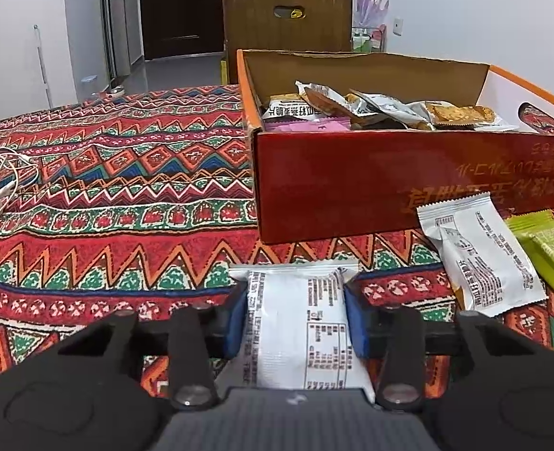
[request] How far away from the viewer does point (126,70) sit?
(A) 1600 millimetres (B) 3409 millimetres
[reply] (B) 3409 millimetres
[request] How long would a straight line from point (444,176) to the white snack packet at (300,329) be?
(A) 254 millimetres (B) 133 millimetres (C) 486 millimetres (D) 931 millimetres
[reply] (B) 133 millimetres
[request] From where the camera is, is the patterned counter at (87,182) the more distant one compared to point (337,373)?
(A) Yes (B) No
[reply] (A) Yes
